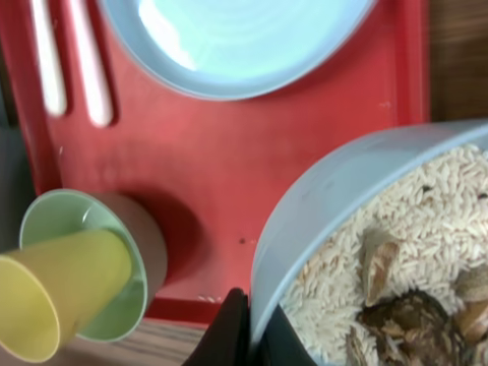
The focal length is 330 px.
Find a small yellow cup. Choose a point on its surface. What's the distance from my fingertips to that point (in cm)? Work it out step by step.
Where the fingertips would meet: pixel (249, 303), depth: about 9.5 cm
Small yellow cup: pixel (46, 285), depth: about 19.5 cm
Ahead = object depth - fingertip depth = 19.5 - 9.5 = 10.0 cm
Right of the fingertips: about -12.1 cm
Down from the fingertips: about 2.7 cm
Straight-line distance = sqrt(ahead^2 + right^2 + down^2) = sqrt(10.0^2 + (-12.1)^2 + 2.7^2) = 15.9 cm
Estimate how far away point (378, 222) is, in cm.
11.6
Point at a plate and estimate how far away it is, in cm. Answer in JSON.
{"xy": [225, 49], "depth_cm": 21.3}
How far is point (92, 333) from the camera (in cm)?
25.2
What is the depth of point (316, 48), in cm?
18.9
